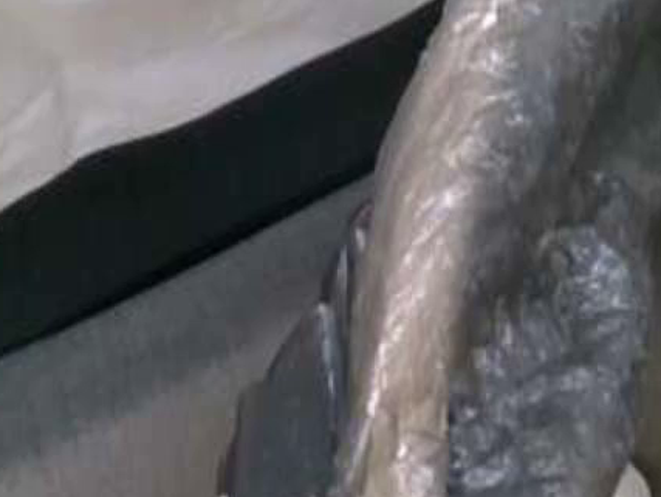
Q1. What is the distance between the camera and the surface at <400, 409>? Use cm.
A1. 9.7 cm

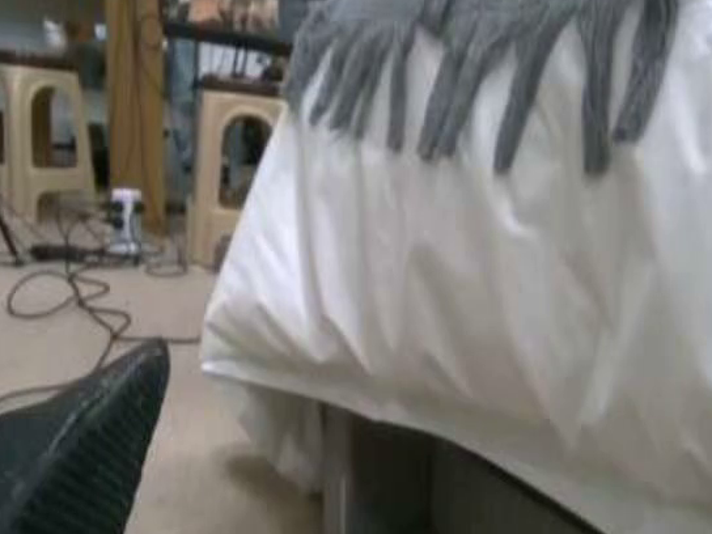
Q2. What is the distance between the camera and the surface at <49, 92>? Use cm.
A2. 258.2 cm

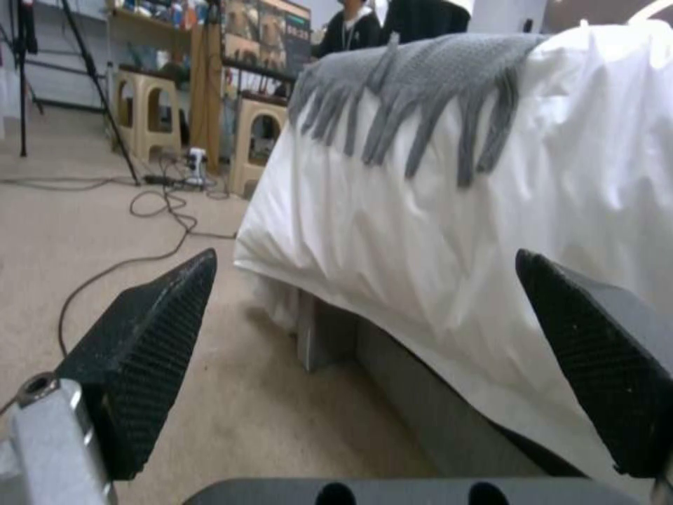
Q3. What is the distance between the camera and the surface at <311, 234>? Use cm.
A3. 59.9 cm

